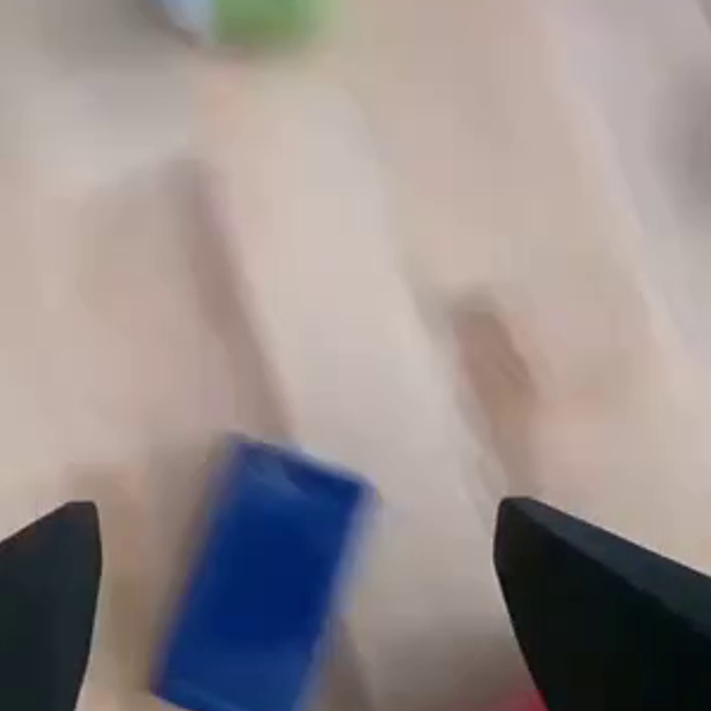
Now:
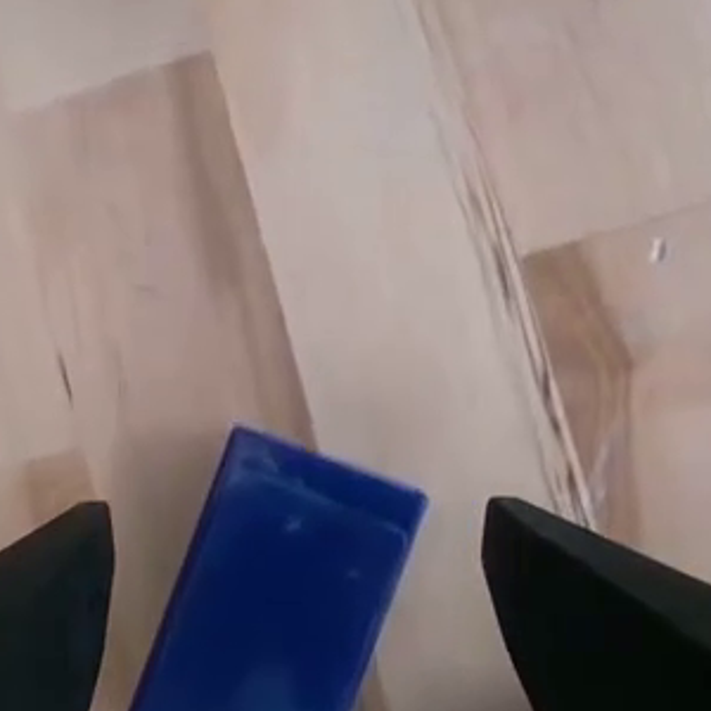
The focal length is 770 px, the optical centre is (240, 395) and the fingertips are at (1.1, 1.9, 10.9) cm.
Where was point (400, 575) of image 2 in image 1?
[357, 545]
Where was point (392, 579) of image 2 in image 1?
[350, 548]
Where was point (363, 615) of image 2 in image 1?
[326, 576]
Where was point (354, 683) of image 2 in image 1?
[321, 628]
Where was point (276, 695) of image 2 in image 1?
[270, 639]
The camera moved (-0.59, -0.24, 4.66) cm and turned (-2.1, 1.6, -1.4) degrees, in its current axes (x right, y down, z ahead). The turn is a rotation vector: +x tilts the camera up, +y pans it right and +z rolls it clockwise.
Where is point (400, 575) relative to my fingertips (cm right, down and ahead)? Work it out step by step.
Match in image 1: (357, 545)
Lens distortion: small
With the camera's turn undone = (357, 545) rotated by (2.1, -1.6, 1.4) degrees = (331, 518)
Shift in x = 331 - 400 = -69 px
Pixels from centre = 331 - 240 = 91 px
Depth = (focal length * move right - pixels from centre * move ahead) / shift = (770 * (-0.59) - 91 * 4.66) / (-69) = (-454.3 - 424.06) / (-69) = -878.36 / (-69) = 12.7 cm
Right of the camera = (x - centre x) * depth / focal length = (400 - 240) * 12.7 / 770 = 2.6 cm
Down from the camera = (y - centre y) * depth / focal length = (575 - 395) * 12.7 / 770 = 3.0 cm
From the fingertips = (right, down, depth) - fingertips = (2.6, 3.0, 12.7) - (1.1, 1.9, 10.9) = (1.5, 1.1, 1.8) cm
Would closing now pinch that exact spot? maybe
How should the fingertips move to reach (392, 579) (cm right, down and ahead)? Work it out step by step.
Match in image 1: (350, 548)
Lens distortion: small
With the camera's turn undone = (350, 548) rotated by (2.1, -1.6, 1.4) degrees = (324, 521)
Shift in x = 324 - 392 = -68 px
Pixels from centre = 324 - 240 = 84 px
Depth = (focal length * move right - pixels from centre * move ahead) / shift = (770 * (-0.59) - 84 * 4.66) / (-68) = (-454.3 - 391.44) / (-68) = -845.74 / (-68) = 12.4 cm
Right of the camera = (x - centre x) * depth / focal length = (392 - 240) * 12.4 / 770 = 2.4 cm
Down from the camera = (y - centre y) * depth / focal length = (579 - 395) * 12.4 / 770 = 3.0 cm
From the fingertips = (right, down, depth) - fingertips = (2.4, 3.0, 12.4) - (1.1, 1.9, 10.9) = (1.3, 1.1, 1.5) cm
Would closing now pinch that exact spot? maybe
